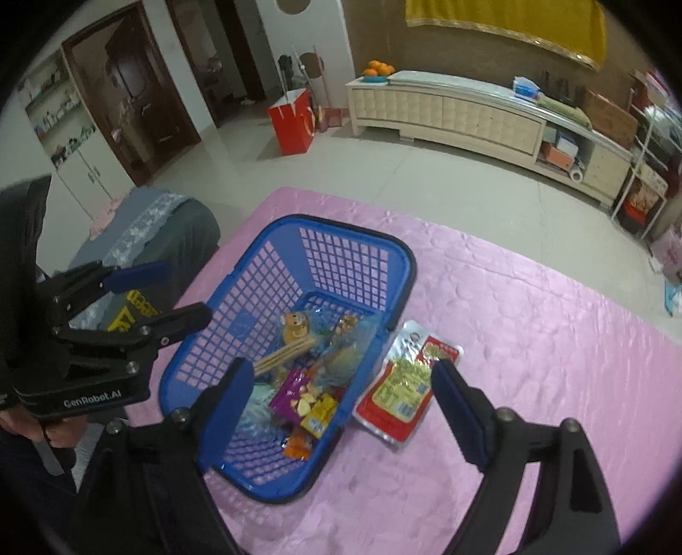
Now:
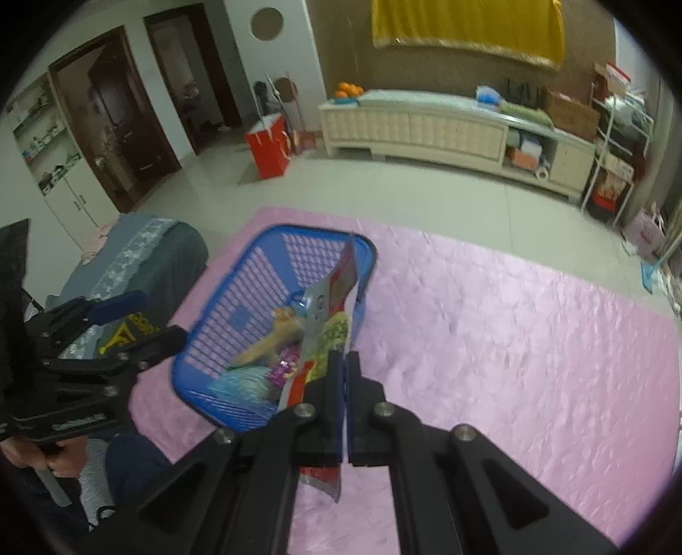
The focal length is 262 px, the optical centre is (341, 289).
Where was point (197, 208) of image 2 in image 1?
[214, 183]
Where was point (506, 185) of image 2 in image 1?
[539, 182]
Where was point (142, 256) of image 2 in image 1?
[148, 235]
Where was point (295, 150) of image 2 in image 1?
[320, 126]
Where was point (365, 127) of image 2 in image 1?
[394, 107]
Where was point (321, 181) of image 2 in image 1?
[346, 161]
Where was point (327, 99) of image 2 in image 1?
[356, 76]
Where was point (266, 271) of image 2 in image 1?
[276, 269]
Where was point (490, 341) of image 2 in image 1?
[526, 371]
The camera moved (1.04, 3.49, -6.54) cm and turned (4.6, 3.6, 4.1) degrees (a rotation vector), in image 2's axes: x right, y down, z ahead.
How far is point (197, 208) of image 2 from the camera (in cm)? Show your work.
Match in image 1: (214, 183)
Lens distortion: too large to triangulate
Estimated depth ≈ 160.3 cm
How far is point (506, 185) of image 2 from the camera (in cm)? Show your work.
Match in image 1: (539, 182)
Lens distortion: too large to triangulate
Estimated depth ≈ 122.9 cm
